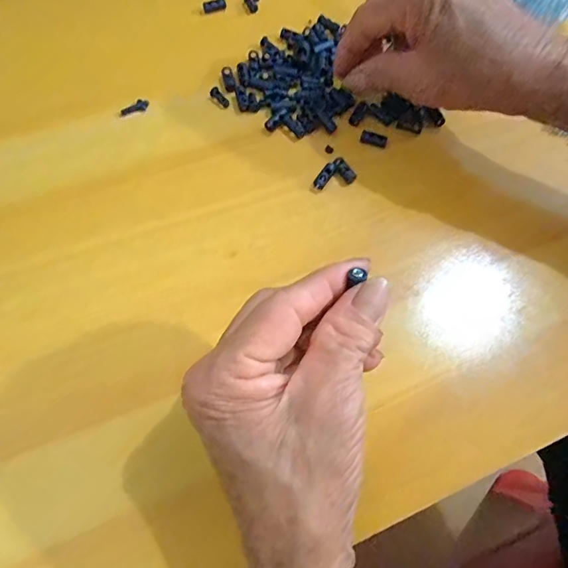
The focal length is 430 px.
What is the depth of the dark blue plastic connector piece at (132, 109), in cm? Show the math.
Opposite edges: (120, 110), (149, 103)
Physical size ≈ 2.1 cm
Apparent size = √((149 − 120)² + (110 − 103)²) = 30 px
Distance from the camera = focal length × physical size / apparent size = 430 × 2.1 / 30 = 30.1 cm
